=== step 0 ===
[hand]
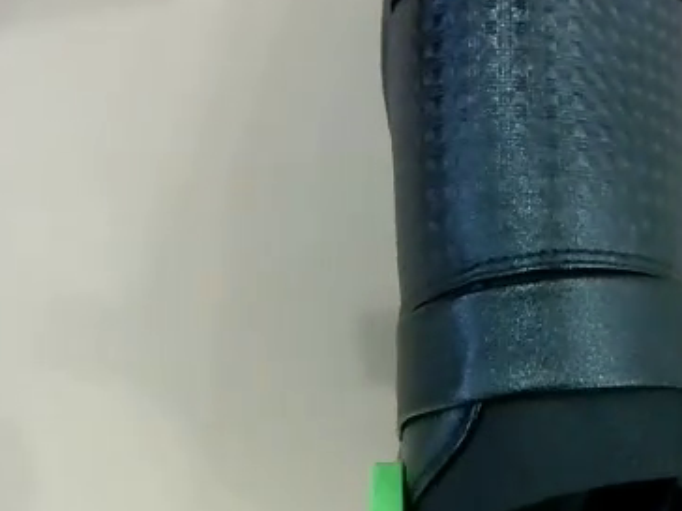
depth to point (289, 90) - 21.9cm
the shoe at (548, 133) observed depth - 11.5cm
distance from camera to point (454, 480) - 11.0cm
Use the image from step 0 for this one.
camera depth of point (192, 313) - 25.0cm
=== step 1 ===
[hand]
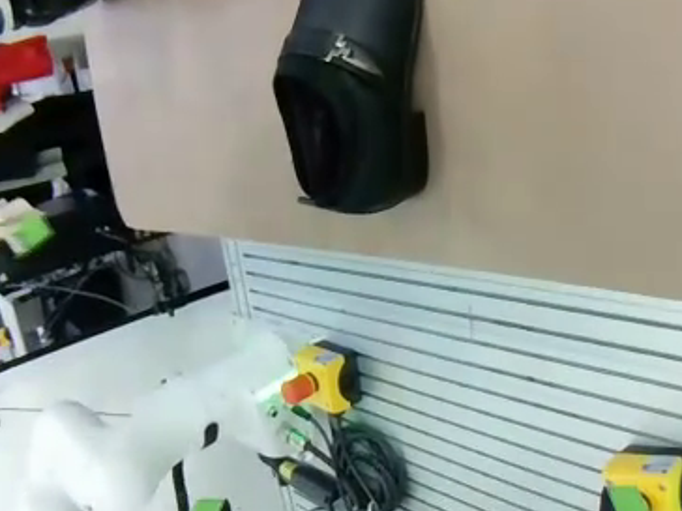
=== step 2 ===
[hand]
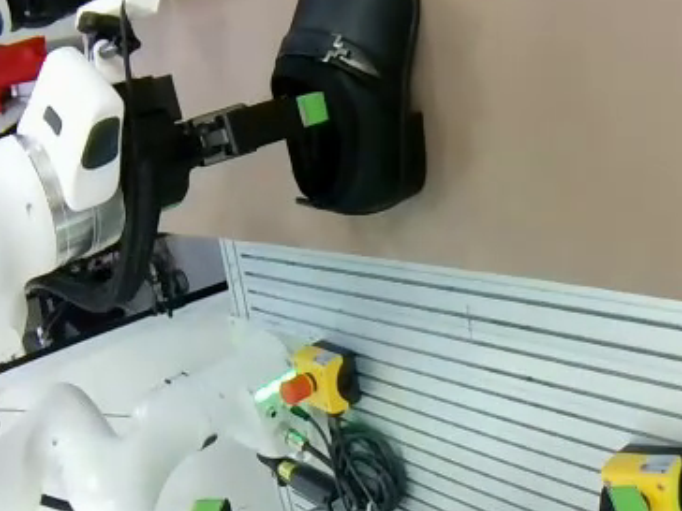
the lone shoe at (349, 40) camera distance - 48.5cm
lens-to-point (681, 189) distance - 38.9cm
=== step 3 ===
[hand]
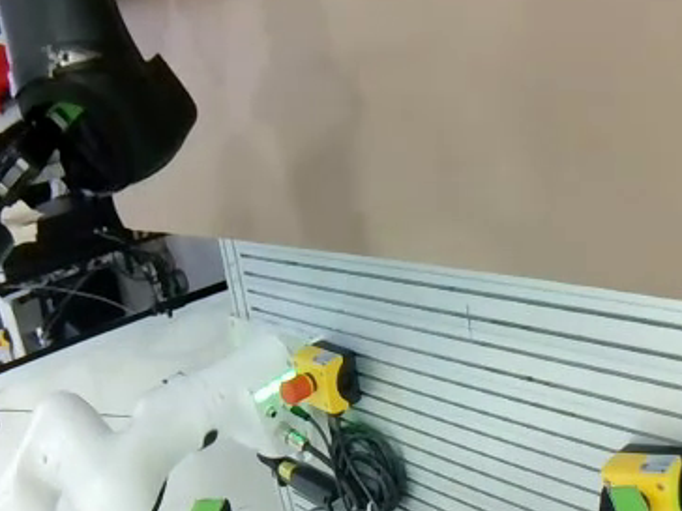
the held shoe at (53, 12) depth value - 45.2cm
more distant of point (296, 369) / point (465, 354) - point (296, 369)
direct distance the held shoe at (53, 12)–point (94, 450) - 58.2cm
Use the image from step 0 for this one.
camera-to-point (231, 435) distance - 26.0cm
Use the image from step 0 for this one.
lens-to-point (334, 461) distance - 25.2cm
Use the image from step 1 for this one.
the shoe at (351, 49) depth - 48.3cm
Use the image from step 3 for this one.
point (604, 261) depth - 44.7cm
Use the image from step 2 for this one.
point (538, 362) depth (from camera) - 69.2cm
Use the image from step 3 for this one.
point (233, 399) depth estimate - 96.9cm
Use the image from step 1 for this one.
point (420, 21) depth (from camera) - 50.8cm
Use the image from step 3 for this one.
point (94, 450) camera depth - 82.7cm
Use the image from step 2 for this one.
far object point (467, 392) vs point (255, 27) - point (467, 392)
